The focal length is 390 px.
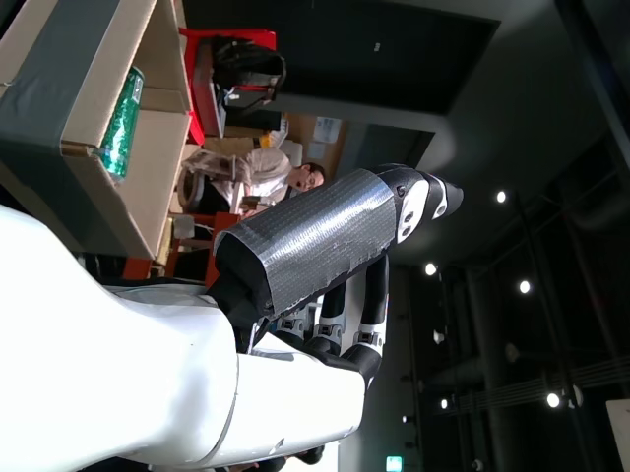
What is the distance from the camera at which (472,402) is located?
4.715 meters

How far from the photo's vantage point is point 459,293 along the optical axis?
17.993 feet

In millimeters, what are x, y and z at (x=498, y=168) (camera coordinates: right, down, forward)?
(1953, -751, 4151)

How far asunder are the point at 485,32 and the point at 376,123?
1186 millimetres

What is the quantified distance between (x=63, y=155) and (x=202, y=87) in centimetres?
167.0

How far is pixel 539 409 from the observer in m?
4.114

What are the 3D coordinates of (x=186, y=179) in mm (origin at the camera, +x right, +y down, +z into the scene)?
(-794, -359, 2358)

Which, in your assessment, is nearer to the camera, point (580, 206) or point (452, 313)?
point (580, 206)

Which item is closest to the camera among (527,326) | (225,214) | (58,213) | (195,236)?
(58,213)

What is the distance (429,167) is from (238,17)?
2.428 m

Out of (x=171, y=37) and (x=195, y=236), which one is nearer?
(x=171, y=37)

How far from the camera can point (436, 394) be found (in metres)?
5.247

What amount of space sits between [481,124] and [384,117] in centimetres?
93.0

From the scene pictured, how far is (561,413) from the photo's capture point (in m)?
3.859

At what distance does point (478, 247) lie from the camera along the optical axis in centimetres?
540.2

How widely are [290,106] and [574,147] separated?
2850 millimetres

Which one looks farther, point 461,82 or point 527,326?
point 527,326

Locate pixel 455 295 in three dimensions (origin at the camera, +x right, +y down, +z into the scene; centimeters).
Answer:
(197.3, 81.7, 552.5)

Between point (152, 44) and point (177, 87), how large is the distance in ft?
0.202

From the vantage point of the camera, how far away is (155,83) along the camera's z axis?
476 mm

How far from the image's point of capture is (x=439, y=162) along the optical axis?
13.693 ft

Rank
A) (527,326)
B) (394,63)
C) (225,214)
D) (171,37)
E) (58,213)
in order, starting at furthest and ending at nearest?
(527,326) > (394,63) > (225,214) > (171,37) > (58,213)

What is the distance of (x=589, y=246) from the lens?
379.9cm
